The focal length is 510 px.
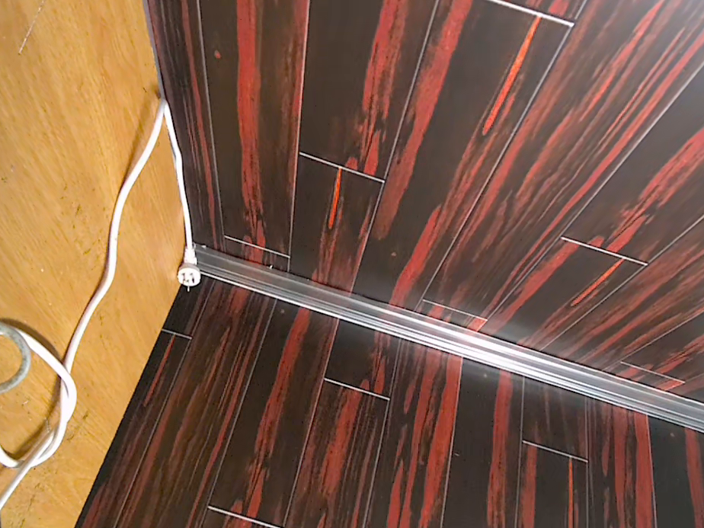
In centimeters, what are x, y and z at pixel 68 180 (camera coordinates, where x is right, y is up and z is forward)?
(-24.2, 6.5, 43.2)

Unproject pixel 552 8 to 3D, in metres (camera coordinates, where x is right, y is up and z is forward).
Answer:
(0.159, 0.189, 0.452)

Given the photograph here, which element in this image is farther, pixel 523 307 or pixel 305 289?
pixel 305 289

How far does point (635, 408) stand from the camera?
3.079 ft

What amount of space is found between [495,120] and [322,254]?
343mm

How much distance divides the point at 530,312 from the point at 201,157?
1.738ft

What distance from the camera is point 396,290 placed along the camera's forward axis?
84.0 centimetres

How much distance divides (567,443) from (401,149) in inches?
22.76

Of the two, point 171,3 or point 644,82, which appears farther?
point 171,3

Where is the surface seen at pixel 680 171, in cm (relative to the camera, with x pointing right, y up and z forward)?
(32.5, 8.3, 55.0)

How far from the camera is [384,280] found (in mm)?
825

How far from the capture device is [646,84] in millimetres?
486

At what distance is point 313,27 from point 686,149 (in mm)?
370

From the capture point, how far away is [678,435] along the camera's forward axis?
93.3 centimetres

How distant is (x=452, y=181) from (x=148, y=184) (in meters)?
0.355

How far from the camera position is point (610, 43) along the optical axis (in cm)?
46.4

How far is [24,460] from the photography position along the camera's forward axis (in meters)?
0.442

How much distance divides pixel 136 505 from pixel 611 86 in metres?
0.723

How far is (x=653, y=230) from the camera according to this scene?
620mm

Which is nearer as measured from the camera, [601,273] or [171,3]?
[171,3]

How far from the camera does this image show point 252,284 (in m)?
0.875

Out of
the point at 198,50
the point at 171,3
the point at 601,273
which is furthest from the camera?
the point at 601,273

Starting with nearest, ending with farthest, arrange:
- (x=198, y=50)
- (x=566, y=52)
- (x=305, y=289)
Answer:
1. (x=566, y=52)
2. (x=198, y=50)
3. (x=305, y=289)
